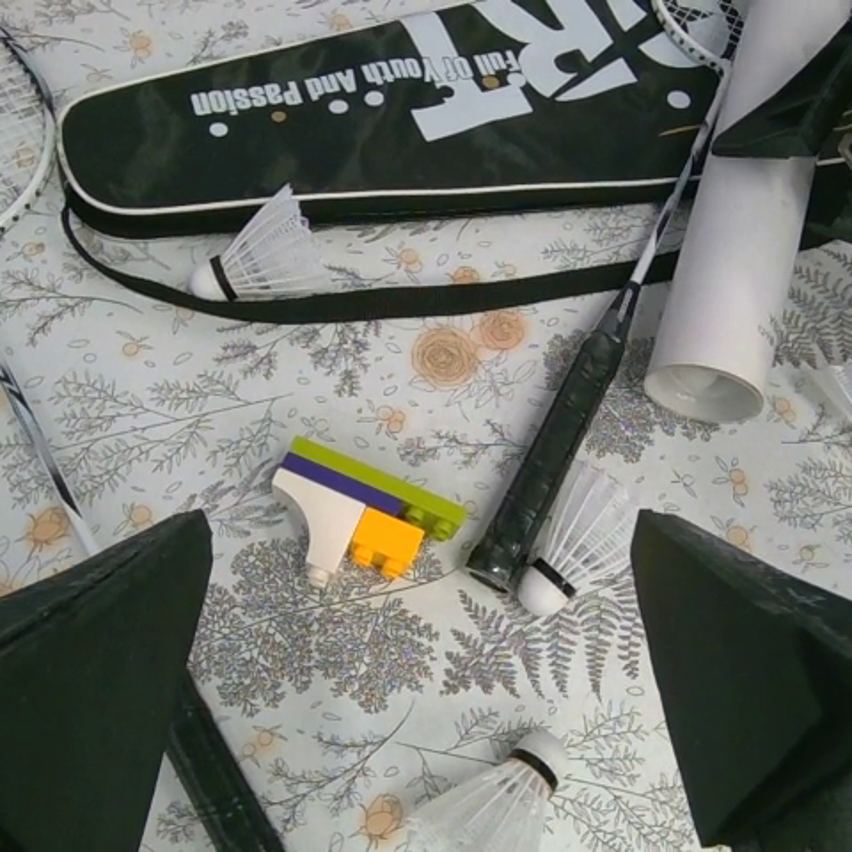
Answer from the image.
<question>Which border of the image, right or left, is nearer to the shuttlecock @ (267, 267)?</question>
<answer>left</answer>
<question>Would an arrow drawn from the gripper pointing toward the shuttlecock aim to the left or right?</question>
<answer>left</answer>
